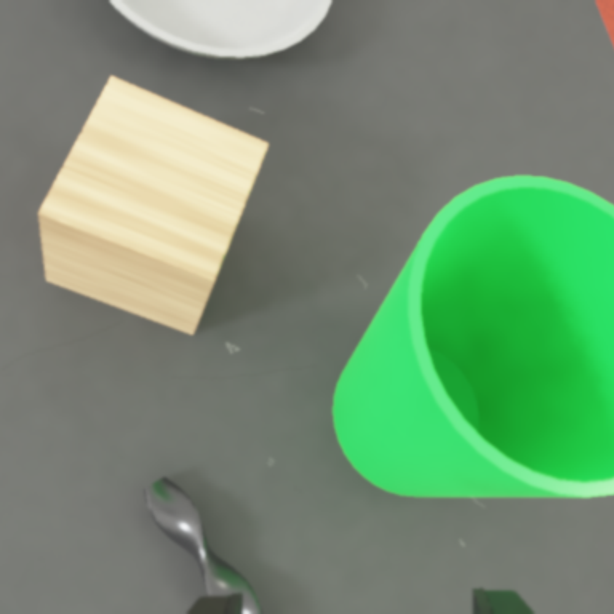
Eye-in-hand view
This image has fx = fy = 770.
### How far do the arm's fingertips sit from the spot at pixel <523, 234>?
12.0 centimetres

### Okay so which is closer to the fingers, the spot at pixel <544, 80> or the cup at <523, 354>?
the cup at <523, 354>

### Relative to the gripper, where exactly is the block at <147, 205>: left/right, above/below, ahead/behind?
left: 5.8 centimetres; up: 7.2 centimetres; forward: 9.1 centimetres

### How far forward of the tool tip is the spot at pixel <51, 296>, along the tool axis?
12.1 centimetres

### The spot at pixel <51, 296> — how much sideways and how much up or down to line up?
left: 9.8 centimetres; up: 4.4 centimetres

